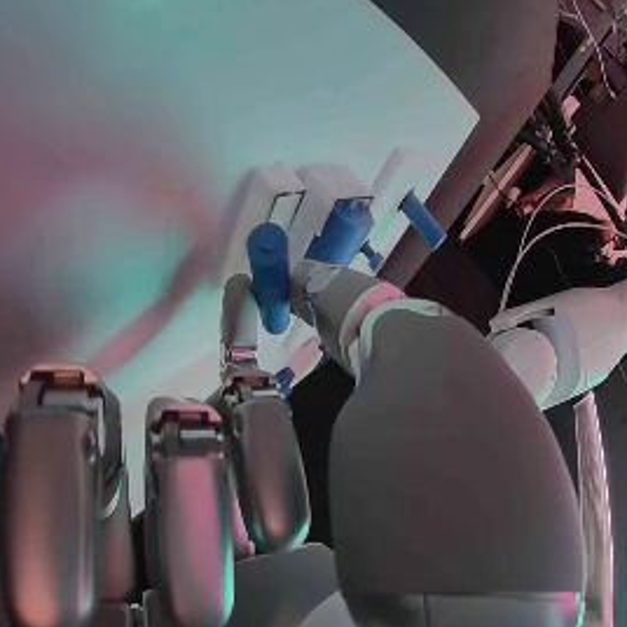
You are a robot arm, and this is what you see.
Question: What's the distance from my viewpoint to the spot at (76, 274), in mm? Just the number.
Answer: 80

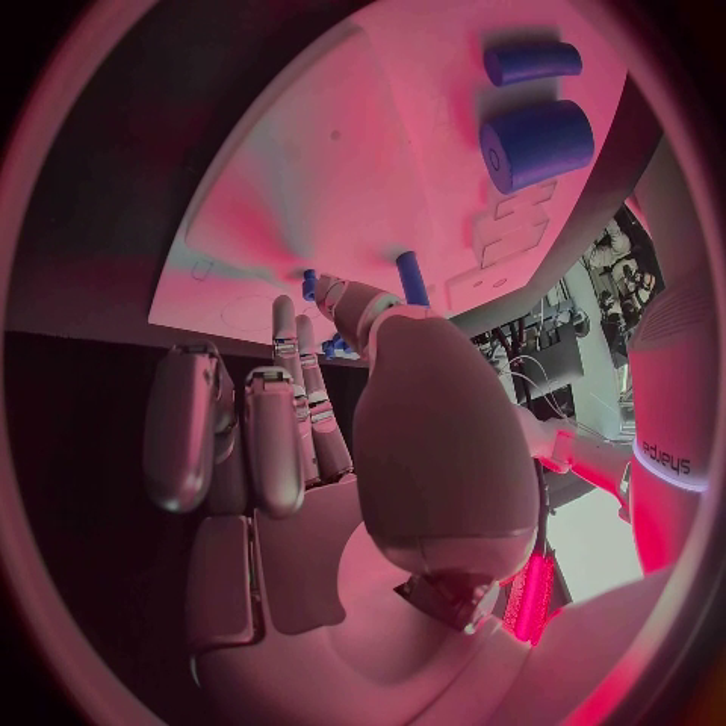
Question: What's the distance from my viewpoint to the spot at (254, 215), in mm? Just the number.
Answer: 88

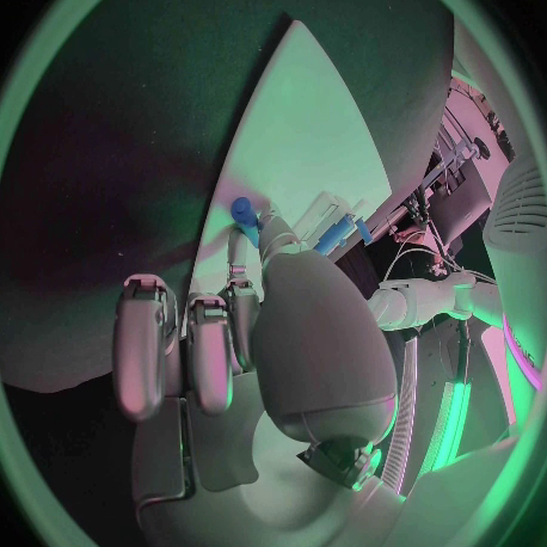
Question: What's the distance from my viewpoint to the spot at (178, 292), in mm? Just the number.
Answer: 154

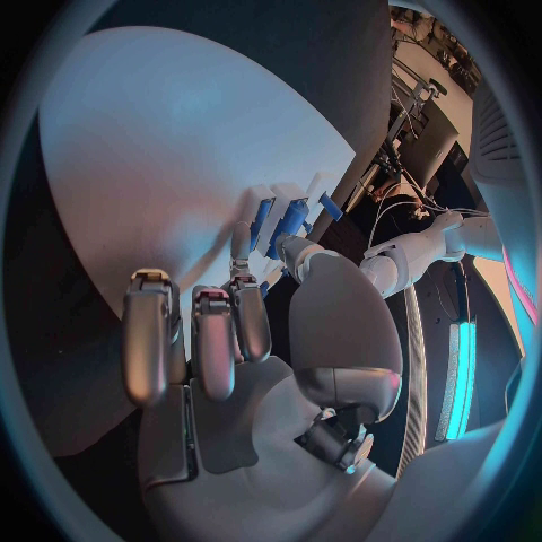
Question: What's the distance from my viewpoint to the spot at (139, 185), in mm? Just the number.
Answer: 48

